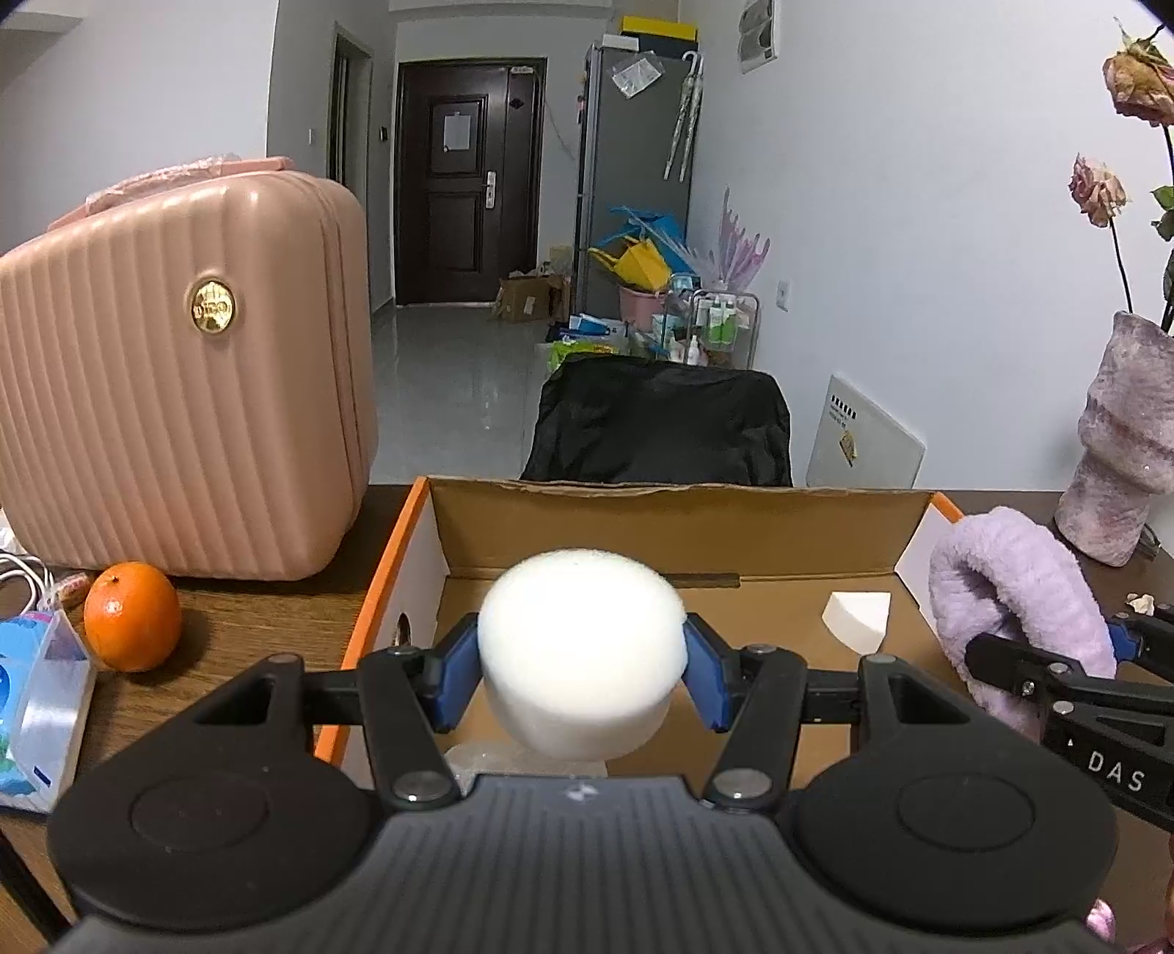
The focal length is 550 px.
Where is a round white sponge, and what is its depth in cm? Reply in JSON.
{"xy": [580, 646], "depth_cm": 12.1}
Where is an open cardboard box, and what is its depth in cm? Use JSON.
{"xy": [661, 529], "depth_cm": 31.7}
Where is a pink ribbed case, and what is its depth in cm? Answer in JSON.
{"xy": [184, 382], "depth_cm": 21.8}
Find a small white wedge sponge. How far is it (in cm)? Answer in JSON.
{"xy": [855, 617], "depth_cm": 28.3}
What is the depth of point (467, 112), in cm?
354.8
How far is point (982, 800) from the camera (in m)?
0.05
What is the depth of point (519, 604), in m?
0.13
